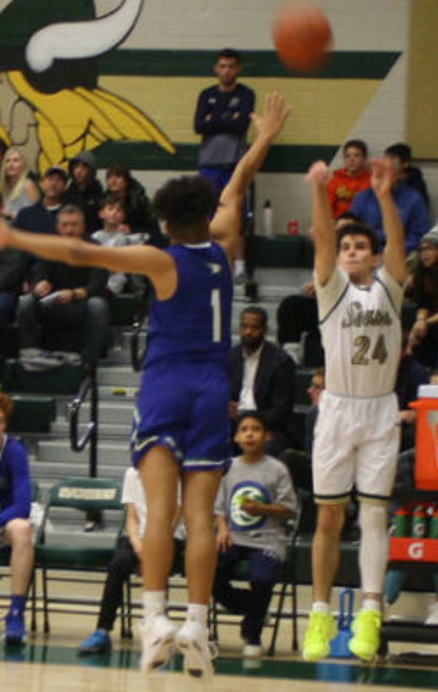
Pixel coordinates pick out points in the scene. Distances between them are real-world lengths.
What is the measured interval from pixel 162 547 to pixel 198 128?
36.1ft

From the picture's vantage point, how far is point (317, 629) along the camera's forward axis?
9648 millimetres

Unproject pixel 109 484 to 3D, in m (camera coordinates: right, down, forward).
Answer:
(-0.69, 0.88, 12.42)

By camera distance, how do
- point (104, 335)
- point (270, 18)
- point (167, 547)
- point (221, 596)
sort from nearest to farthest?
point (167, 547) → point (221, 596) → point (104, 335) → point (270, 18)

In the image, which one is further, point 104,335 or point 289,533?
point 104,335

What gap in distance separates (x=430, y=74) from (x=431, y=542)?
9.35 metres

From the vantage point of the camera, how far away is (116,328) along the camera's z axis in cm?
1782

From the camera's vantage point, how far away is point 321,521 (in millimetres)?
9907

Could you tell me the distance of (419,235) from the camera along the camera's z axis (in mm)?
17422

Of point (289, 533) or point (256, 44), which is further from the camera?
point (256, 44)

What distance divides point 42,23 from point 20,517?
1024cm

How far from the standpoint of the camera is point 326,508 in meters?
9.89

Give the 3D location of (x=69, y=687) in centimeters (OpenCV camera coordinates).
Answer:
(-74, 168, 965)

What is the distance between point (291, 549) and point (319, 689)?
1.96 meters

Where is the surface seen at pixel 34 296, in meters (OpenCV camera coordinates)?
(-1.57, -0.42, 16.73)

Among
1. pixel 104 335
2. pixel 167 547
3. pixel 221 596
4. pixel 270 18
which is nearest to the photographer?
pixel 167 547

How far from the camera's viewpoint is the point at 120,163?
20364 mm

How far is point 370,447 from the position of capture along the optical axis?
32.3 ft

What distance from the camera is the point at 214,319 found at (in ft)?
26.3

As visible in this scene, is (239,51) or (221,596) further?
(239,51)

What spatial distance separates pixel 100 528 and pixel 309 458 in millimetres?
2198

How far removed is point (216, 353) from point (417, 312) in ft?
24.6

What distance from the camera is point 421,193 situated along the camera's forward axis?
18286mm
